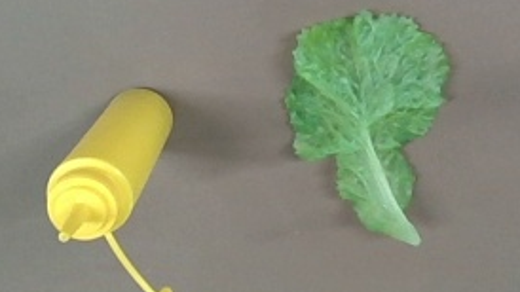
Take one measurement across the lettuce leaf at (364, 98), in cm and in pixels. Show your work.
Actual span: about 13.9 cm
Edges: (347, 201), (379, 14)
Span in the image = sqrt((379 - 347)^2 + (201 - 14)^2) = 190 px
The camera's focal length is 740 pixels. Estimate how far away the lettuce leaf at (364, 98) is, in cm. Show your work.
Depth = focal length * actual span / span in the image = 740 * 13.9 / 190 = 54.1 cm
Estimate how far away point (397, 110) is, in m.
0.52
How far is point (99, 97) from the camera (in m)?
0.53
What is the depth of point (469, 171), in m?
0.56
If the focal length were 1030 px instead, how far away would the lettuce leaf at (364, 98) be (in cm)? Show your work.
Depth = focal length * actual span / span in the image = 1030 * 13.9 / 190 = 75.4 cm
